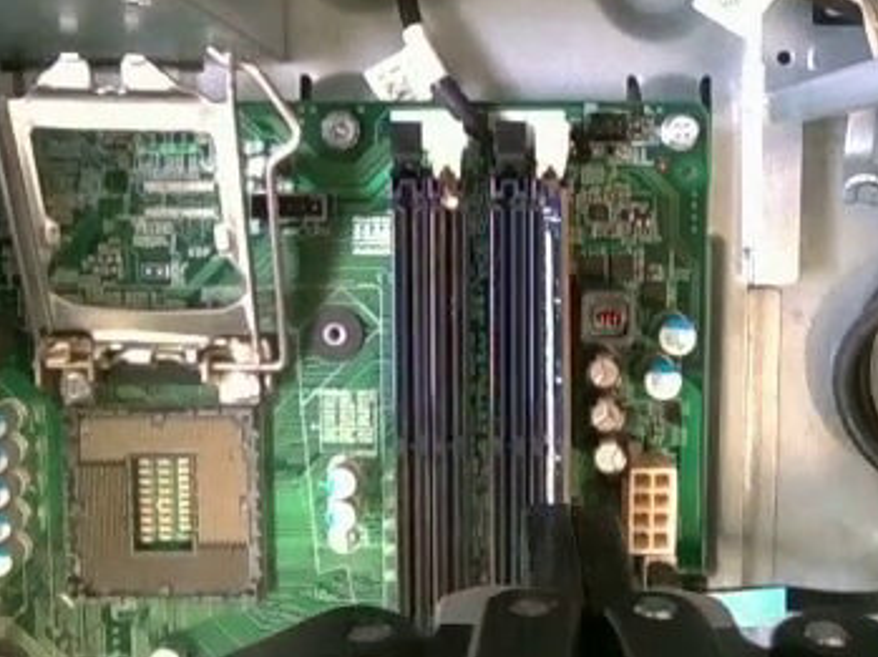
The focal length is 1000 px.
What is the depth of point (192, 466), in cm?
21.6
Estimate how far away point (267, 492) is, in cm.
21.8
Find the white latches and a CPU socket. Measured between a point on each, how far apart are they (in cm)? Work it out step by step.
White latches: at (451, 142), depth ≈ 19.6 cm
CPU socket: at (159, 504), depth ≈ 21.7 cm
Gap across the image ≈ 10.0 cm
Depth gap = 21.7 − 19.6 = 2.1 cm
Straight-line distance = √(gap across the image² + depth gap²) = √(10.0² + 2.1²) = 10.2 cm
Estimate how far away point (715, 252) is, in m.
0.225
